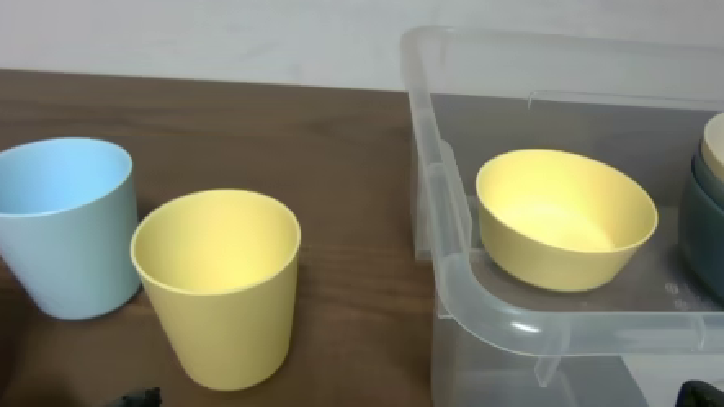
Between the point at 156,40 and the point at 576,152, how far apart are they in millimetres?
462

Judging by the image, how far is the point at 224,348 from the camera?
10.07 inches

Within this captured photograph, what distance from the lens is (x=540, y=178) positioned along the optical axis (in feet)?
1.299

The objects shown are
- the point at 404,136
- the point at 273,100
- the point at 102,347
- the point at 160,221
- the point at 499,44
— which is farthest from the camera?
the point at 273,100

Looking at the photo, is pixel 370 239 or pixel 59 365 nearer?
pixel 59 365

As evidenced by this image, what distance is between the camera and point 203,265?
0.969 feet

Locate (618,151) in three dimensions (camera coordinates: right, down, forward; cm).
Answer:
(20.0, -4.1, 39.8)

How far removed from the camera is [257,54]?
608 mm

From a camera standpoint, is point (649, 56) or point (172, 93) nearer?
point (649, 56)

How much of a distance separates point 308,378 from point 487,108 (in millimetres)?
225

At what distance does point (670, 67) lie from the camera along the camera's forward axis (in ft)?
1.191

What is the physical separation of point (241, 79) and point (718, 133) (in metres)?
0.482

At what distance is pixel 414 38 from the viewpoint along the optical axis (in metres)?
0.345

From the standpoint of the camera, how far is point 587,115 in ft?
1.257

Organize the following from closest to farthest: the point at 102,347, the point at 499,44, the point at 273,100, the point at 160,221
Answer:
the point at 160,221, the point at 102,347, the point at 499,44, the point at 273,100

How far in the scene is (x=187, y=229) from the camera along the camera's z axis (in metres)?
0.282

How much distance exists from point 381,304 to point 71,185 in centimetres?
20.0

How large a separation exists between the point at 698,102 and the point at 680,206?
0.277 ft

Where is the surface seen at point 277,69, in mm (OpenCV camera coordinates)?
(-94, -151, 616)

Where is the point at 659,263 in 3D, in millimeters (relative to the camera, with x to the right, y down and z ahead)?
(218, 44, 369)

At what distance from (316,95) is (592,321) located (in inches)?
19.33

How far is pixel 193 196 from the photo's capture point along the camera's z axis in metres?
0.281

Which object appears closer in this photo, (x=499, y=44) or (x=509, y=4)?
(x=499, y=44)
